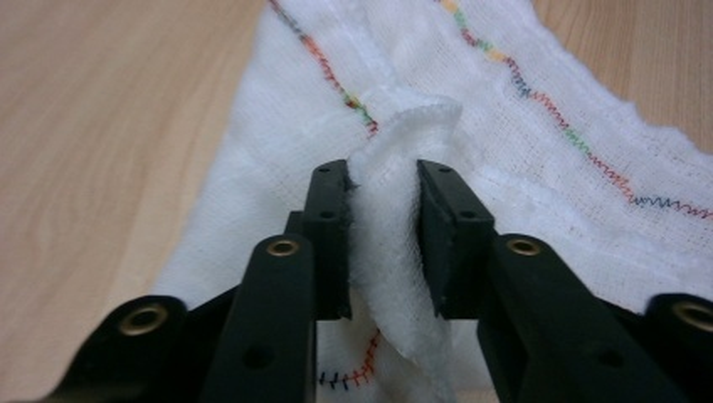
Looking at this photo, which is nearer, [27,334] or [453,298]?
[453,298]

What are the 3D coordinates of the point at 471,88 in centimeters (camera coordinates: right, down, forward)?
(4.6, -4.6, 14.6)

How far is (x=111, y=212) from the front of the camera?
0.459 feet

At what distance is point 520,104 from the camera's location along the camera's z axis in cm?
14.2

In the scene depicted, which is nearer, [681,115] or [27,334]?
[27,334]

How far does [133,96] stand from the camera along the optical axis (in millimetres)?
164

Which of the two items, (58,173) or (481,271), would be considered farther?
(58,173)

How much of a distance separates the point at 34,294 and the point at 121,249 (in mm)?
32

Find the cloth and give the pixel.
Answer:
[382,227]

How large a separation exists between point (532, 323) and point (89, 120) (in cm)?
18.5

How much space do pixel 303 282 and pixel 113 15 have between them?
0.200 meters

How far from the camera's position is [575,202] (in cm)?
12.1

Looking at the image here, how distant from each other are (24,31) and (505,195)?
0.241 metres

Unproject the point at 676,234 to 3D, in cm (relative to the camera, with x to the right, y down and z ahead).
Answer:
(9.9, 1.0, 11.2)

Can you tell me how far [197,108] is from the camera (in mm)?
159

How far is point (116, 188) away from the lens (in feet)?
0.473

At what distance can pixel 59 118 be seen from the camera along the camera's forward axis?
160 millimetres

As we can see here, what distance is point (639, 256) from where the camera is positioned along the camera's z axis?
4.26 inches
